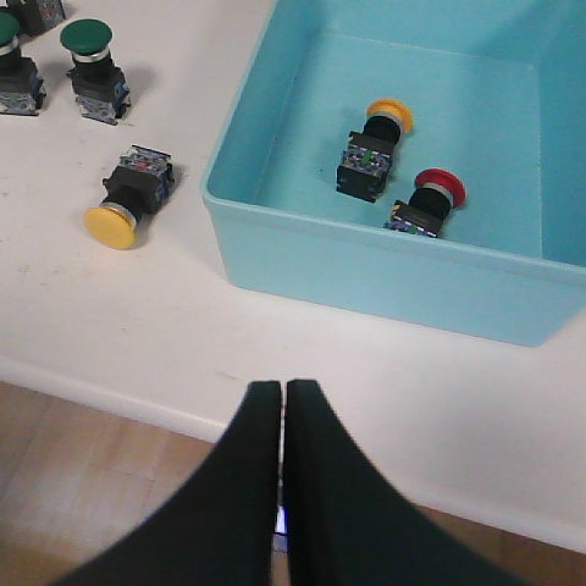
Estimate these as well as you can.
**Would the right arm have the shorter reach to the box at (x=502, y=79), if arms stood at the photo's left and right edges?**
yes

**In a horizontally flipped, selfie-style version of this photo, is the yellow button at (x=106, y=225) on the left or right?**
right

**Reading the image from its left edge, does the yellow button at (x=106, y=225) come later than the red cap at (x=443, y=177)?**
no

